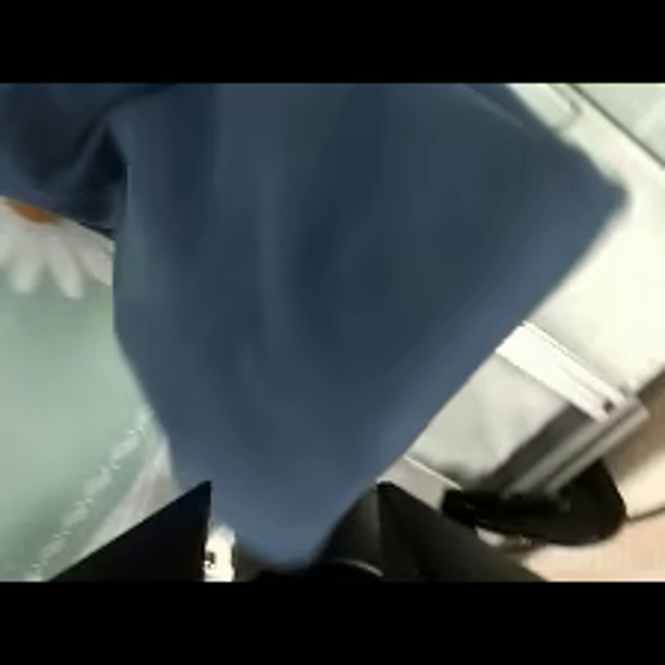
In camera coordinates, point (559, 396) has a depth of 44.1cm.
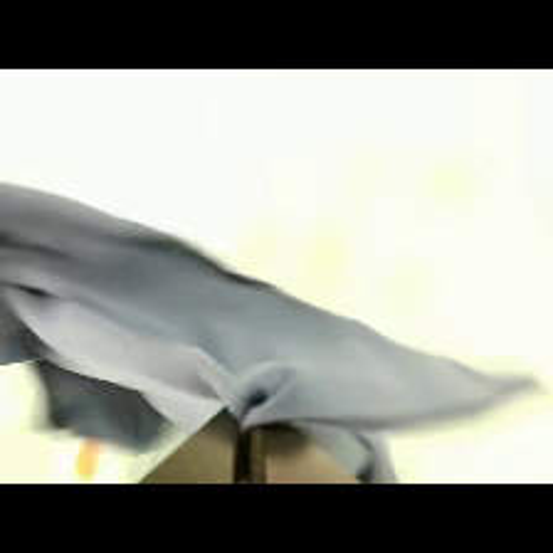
In camera coordinates, point (176, 132) has a depth of 62.8cm.
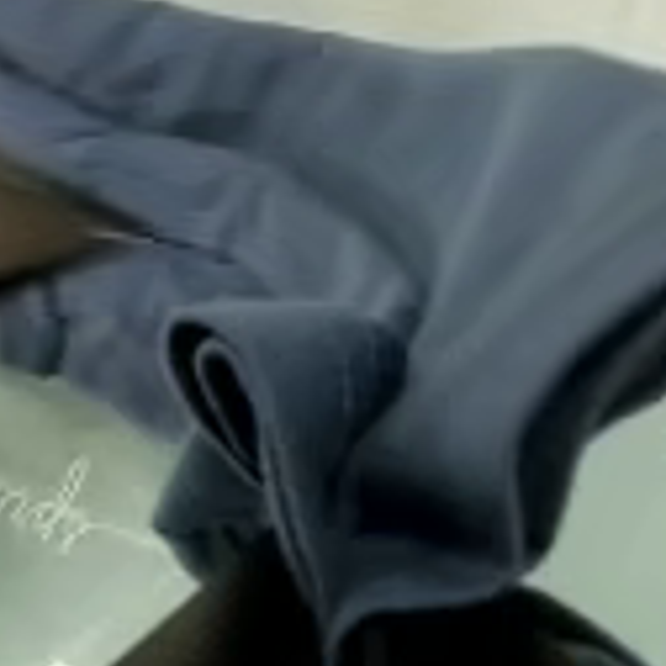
In camera coordinates, point (23, 309) has a depth of 52.0cm.
